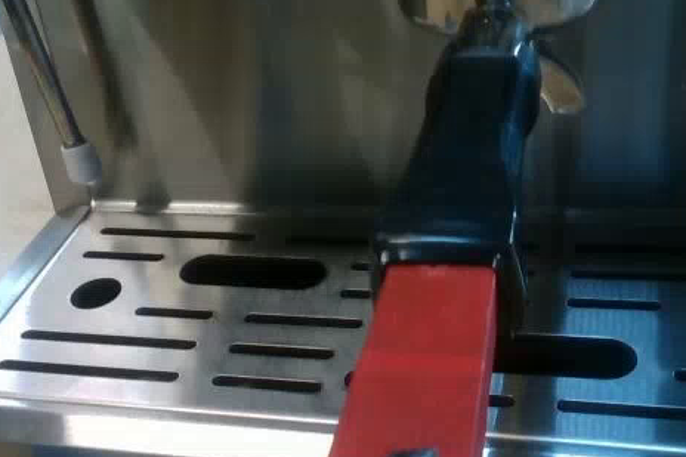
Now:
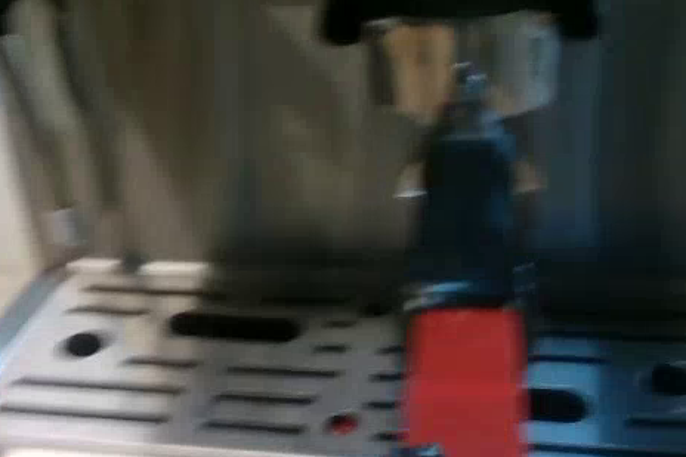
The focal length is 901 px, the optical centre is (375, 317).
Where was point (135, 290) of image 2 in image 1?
[155, 232]
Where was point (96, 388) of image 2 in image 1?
[108, 341]
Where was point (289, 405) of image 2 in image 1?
[307, 360]
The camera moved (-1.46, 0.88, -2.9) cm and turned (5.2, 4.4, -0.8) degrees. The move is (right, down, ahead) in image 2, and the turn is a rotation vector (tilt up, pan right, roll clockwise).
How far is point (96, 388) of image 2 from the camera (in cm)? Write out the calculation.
Match in image 1: (108, 341)
Lens distortion: small
Without the rotation = (108, 341) rotated by (-5.2, -4.4, 0.8) degrees = (28, 421)
Disparity in x = 28 - 96 = -68 px
Pixels from centre = 28 - 375 = -347 px
Depth = (focal length * move right - pixels from centre * move ahead) / disparity = (901 * (-1.46) - (-347) * (-2.9)) / (-68) = (-1315.46 - 1006.3) / (-68) = -2321.76 / (-68) = 34.1 cm
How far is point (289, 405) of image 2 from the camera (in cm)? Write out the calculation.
Match in image 1: (307, 360)
Lens distortion: small
Without the rotation = (307, 360) rotated by (-5.2, -4.4, 0.8) degrees = (235, 442)
Disparity in x = 235 - 289 = -54 px
Pixels from centre = 235 - 375 = -140 px
Depth = (focal length * move right - pixels from centre * move ahead) / disparity = (901 * (-1.46) - (-140) * (-2.9)) / (-54) = (-1315.46 - 406) / (-54) = -1721.46 / (-54) = 31.9 cm
